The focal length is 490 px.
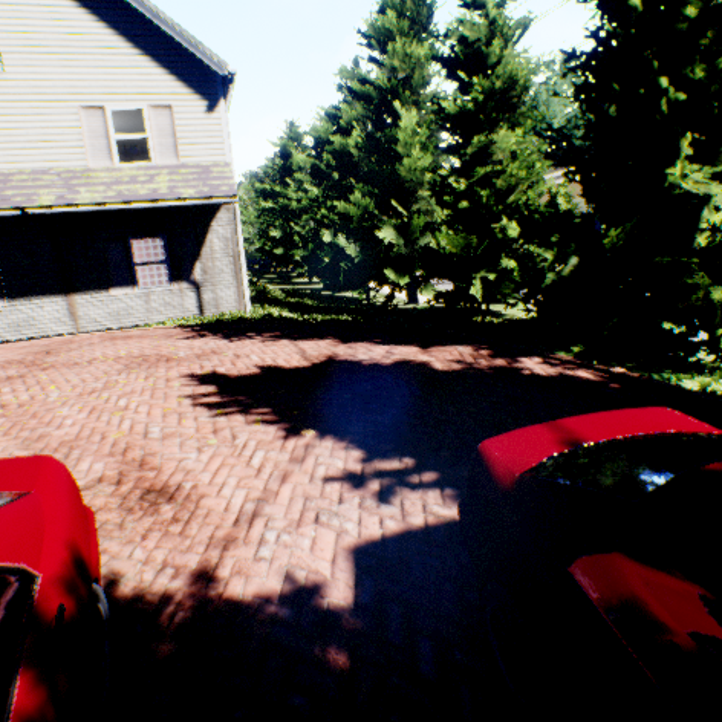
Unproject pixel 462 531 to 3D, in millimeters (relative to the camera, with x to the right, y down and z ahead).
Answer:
(679, 1136, 3403)

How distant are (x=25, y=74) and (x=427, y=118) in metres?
12.5

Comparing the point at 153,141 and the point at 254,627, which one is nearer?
the point at 254,627

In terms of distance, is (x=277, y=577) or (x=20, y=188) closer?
(x=277, y=577)

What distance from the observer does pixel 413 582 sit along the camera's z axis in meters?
3.67

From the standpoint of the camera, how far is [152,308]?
1423 centimetres

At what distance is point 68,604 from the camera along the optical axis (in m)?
2.31

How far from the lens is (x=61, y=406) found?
22.4 feet

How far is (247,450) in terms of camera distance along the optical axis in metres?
5.23

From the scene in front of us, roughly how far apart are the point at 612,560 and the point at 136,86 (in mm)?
15255

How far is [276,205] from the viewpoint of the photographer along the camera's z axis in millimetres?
38902

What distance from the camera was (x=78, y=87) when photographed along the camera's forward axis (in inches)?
485

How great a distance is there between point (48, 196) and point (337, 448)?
1132cm

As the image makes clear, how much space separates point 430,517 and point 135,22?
48.3 feet

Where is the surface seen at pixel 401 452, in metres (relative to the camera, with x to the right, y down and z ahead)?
(0.42, 0.95, 5.27)

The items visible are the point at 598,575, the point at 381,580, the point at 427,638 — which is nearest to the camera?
the point at 598,575

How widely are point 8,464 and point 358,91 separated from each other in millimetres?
17161

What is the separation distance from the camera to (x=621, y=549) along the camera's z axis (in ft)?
7.02

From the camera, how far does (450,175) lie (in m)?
12.6

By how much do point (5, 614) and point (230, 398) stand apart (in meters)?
4.81

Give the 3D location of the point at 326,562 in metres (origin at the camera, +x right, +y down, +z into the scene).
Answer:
(-0.27, 1.52, 3.85)

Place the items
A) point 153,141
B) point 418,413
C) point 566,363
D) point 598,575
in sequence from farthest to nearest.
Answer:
point 153,141
point 566,363
point 418,413
point 598,575

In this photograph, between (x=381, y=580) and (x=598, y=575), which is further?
(x=381, y=580)
